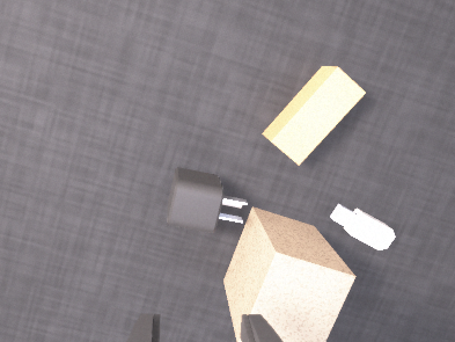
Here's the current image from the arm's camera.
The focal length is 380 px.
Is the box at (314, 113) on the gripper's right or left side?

right

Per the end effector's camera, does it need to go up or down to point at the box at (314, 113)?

up

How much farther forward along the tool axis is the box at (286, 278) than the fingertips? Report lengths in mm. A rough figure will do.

82mm

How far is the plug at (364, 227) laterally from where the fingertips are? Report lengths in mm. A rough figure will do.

right by 125mm

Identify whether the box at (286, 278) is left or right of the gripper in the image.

right

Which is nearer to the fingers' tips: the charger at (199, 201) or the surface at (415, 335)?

the charger at (199, 201)

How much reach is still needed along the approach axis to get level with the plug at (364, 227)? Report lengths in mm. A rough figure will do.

137mm

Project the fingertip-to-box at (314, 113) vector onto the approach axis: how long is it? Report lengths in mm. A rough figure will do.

124mm

